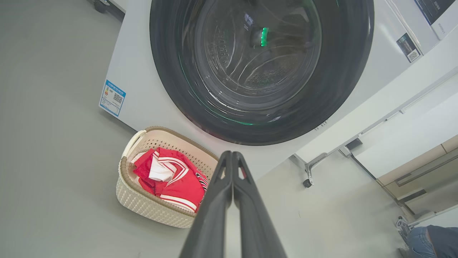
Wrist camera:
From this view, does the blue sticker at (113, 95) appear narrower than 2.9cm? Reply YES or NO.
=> NO.
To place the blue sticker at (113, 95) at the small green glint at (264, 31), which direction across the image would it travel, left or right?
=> right
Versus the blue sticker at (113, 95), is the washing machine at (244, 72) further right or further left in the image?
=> right
